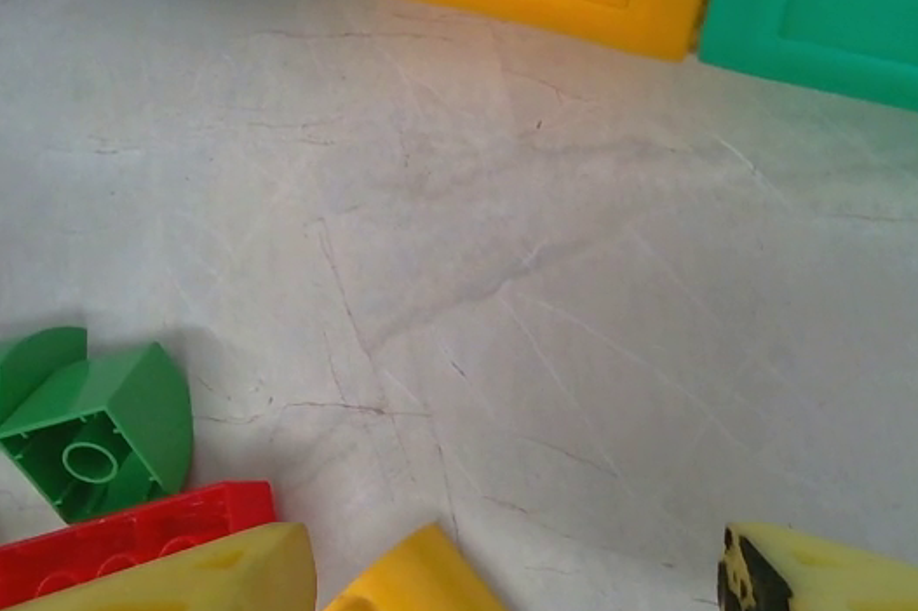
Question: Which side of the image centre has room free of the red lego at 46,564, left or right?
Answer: right

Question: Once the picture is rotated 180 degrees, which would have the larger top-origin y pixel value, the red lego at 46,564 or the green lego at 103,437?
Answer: the green lego

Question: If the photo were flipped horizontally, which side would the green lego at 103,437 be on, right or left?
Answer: right

